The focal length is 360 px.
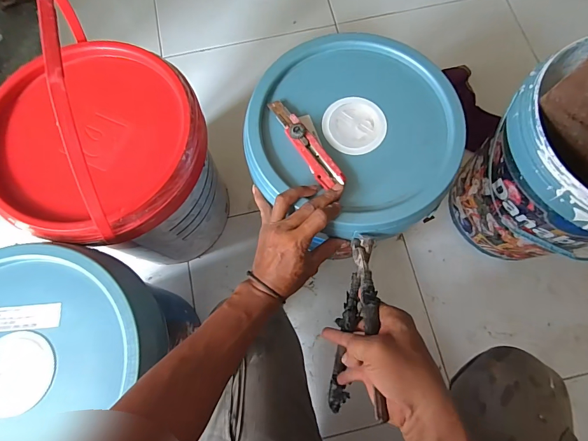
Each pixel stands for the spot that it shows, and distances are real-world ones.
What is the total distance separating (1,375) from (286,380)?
0.346 m

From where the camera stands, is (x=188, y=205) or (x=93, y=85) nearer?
(x=93, y=85)

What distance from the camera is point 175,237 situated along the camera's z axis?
25.02 inches

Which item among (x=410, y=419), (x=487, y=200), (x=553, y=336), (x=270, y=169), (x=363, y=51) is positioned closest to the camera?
(x=410, y=419)

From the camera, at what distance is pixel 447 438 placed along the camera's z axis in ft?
0.998

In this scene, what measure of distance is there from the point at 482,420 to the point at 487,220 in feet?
1.224

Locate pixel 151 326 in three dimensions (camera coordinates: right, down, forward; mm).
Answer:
(-180, 134, 456)

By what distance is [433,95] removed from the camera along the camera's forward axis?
510 mm

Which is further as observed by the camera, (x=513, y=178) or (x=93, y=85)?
(x=513, y=178)

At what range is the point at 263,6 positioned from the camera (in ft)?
3.370

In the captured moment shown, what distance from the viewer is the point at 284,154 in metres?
0.493

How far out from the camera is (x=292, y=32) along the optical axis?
100.2 cm

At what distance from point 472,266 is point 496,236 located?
0.113 meters

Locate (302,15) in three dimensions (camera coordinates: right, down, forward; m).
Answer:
(0.025, -0.587, 1.009)

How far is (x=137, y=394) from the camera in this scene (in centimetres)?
33.5

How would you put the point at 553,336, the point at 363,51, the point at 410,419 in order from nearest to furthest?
1. the point at 410,419
2. the point at 363,51
3. the point at 553,336

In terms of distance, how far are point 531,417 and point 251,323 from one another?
0.370 metres

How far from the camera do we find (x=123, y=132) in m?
0.528

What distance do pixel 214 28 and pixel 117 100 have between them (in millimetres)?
610

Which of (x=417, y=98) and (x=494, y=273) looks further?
(x=494, y=273)

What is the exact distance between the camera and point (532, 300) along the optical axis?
779 mm

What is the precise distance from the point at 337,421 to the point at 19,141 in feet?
2.424

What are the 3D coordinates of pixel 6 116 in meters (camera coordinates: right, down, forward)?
(-0.417, -0.151, 0.516)
